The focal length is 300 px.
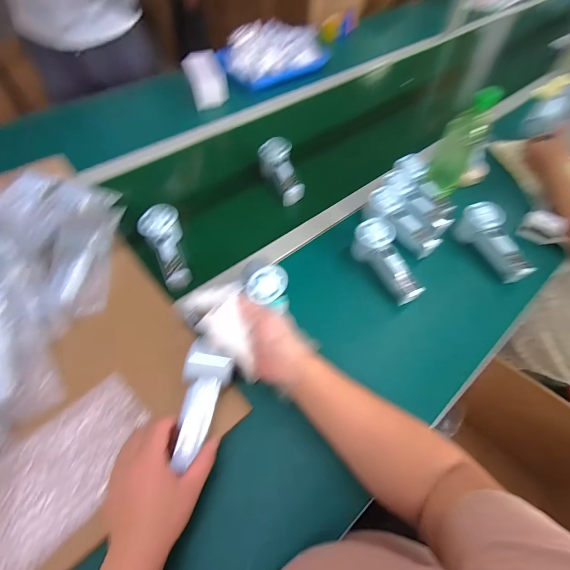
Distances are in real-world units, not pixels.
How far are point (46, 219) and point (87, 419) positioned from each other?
0.359 metres

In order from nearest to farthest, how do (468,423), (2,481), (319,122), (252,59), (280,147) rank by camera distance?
(2,481) < (280,147) < (252,59) < (468,423) < (319,122)

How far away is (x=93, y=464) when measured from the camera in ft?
1.169

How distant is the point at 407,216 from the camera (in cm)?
55.8

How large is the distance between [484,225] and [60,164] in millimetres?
883

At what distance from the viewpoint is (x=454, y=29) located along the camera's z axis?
3.819 feet

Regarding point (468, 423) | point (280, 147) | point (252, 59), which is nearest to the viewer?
point (280, 147)

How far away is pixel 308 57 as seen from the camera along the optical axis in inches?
40.12

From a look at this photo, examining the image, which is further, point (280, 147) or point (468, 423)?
point (468, 423)

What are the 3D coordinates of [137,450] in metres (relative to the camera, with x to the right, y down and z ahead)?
(-0.160, 0.179, 0.326)

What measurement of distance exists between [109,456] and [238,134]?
4.723ft

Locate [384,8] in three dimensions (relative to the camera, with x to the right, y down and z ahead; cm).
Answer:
(59.2, -164.3, 179.0)

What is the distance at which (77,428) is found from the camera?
0.370 meters

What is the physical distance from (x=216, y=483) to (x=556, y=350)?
79.9 cm

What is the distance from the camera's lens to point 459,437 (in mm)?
1205

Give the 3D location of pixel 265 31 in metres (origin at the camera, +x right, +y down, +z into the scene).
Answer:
(-0.061, -0.786, 0.931)

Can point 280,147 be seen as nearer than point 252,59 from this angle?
Yes

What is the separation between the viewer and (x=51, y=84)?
1020 mm

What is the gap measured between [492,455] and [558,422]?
1.044 feet

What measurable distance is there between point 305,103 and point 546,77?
0.876 meters

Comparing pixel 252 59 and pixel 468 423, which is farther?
pixel 468 423

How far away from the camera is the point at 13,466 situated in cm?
33.9

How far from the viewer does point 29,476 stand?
1.107 ft
